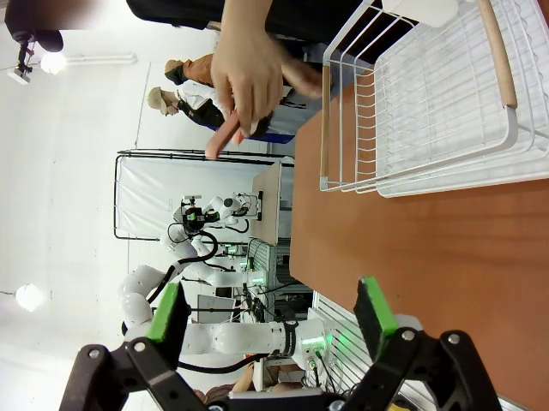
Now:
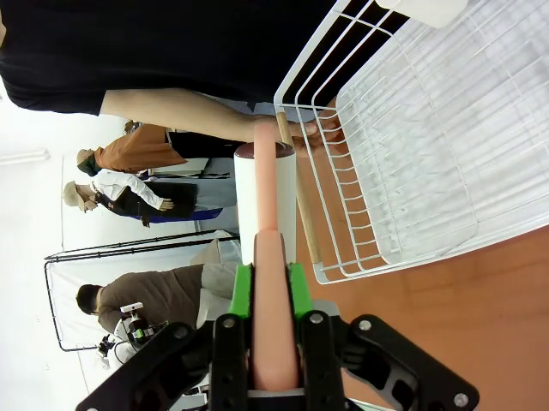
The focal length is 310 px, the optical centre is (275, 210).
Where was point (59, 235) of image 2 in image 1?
[134, 134]
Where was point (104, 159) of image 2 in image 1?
[191, 71]
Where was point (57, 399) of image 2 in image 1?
[98, 283]
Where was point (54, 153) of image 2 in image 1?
[142, 59]
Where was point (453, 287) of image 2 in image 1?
[415, 221]
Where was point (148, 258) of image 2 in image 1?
[216, 167]
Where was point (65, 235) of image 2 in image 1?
[140, 134]
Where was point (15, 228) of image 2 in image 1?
[93, 122]
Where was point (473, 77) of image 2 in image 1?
[459, 68]
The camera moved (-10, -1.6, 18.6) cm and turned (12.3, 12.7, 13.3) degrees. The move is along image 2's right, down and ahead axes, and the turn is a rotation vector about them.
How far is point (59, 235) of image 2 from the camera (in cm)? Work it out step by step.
Same point in image 1: (134, 134)
Lens distortion: too large to triangulate
Depth by eye ≈ 405.3 cm
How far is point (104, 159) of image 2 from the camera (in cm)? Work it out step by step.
Same point in image 1: (191, 71)
Lens distortion: too large to triangulate
Depth by eye ≈ 236.2 cm
